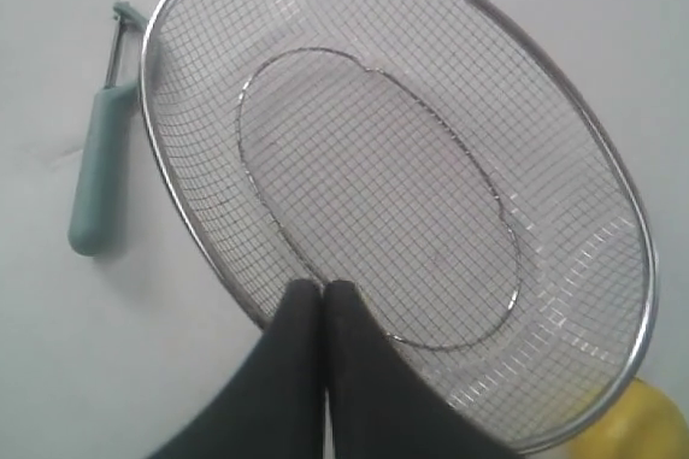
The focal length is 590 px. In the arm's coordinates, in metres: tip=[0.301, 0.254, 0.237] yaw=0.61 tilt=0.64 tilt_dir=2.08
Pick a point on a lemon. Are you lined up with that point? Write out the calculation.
Lemon: at (641, 441)
Going straight down, the gripper lands at: (276, 338)
Error right in the picture: about 0.171 m
Error up in the picture: about -0.045 m
Picture right, in the arm's axes = (cos(yaw), sin(yaw)) = (cos(0.61), sin(0.61)) = (0.820, 0.573)
Picture up, in the arm's axes = (-sin(yaw), cos(yaw)) = (-0.573, 0.820)
Move = error right * picture right + error up * picture up = 0.171 * (0.820, 0.573) + (-0.045) * (-0.573, 0.820) = (0.166, 0.061) m
Goal = tip + move = (0.301, 0.254) + (0.166, 0.061) = (0.467, 0.315) m
Distance to move = sqrt(0.166^2 + 0.061^2) = 0.177 m
Lined up (within 0.02 m)? 0.177 >= 0.02, so no
